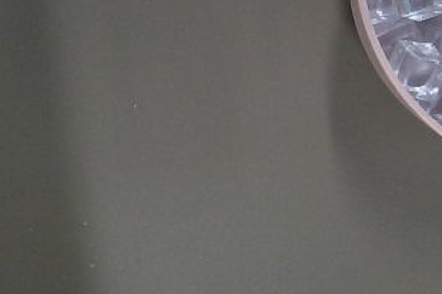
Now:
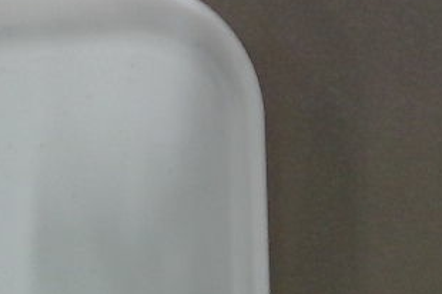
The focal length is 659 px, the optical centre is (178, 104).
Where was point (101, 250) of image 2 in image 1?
out of view
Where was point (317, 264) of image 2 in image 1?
out of view
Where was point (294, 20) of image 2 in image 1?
out of view
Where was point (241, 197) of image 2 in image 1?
out of view
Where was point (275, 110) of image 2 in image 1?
out of view
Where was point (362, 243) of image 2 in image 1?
out of view
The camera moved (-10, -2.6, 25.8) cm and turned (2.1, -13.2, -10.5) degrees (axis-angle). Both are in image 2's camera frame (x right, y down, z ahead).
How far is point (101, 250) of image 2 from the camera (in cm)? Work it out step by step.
Same point in image 1: out of view, so can't triangulate
Depth ~ 16.6 cm
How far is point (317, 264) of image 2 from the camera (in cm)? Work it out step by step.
Same point in image 1: out of view, so can't triangulate
Depth ~ 15.4 cm
